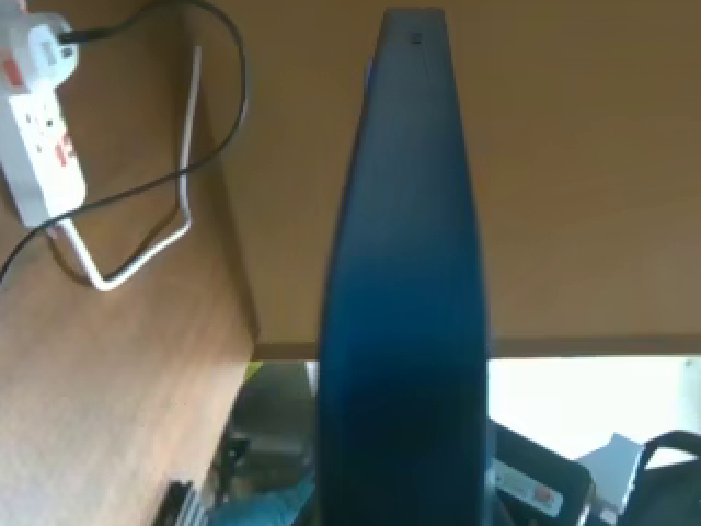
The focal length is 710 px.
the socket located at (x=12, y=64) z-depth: 475 mm
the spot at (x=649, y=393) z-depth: 2921 mm
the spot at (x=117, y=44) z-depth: 715 mm
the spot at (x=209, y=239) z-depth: 932 mm
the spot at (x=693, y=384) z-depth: 2949 mm
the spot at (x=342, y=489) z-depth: 65 mm
